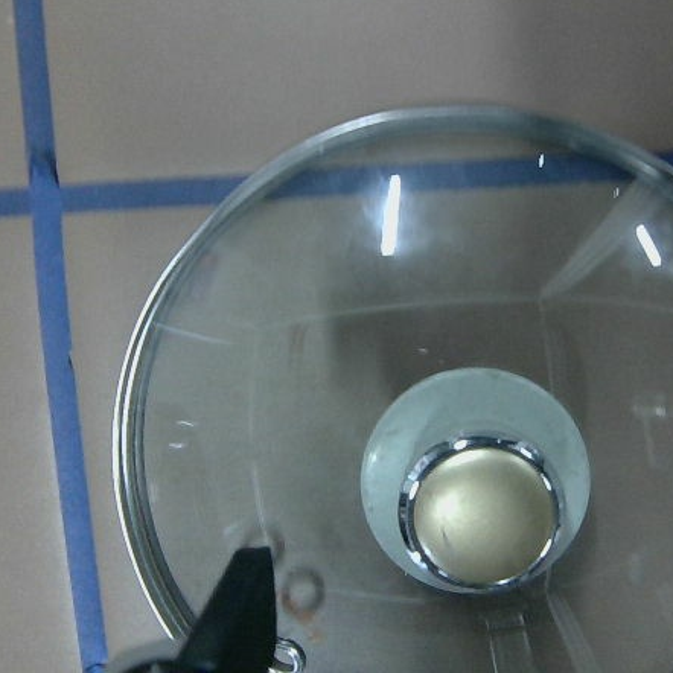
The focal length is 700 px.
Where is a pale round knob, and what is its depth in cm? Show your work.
Pixel: (483, 513)
Endpoints: (415, 537), (553, 495)
Size in pixels = √((553 - 415)² + (537 - 495)²) = 144 px
Physical size ≈ 3.8 cm
Depth = focal length · physical size / size in pixels = 700 · 3.8 / 144 = 18.5 cm
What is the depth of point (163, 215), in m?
0.241
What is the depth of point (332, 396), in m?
0.247
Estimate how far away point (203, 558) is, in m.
0.252
